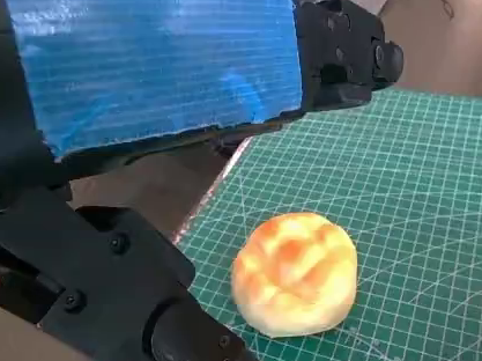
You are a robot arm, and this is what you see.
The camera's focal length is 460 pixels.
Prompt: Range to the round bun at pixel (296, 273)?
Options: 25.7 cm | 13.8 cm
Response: 25.7 cm

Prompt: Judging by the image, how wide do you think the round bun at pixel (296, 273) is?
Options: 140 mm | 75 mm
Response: 75 mm

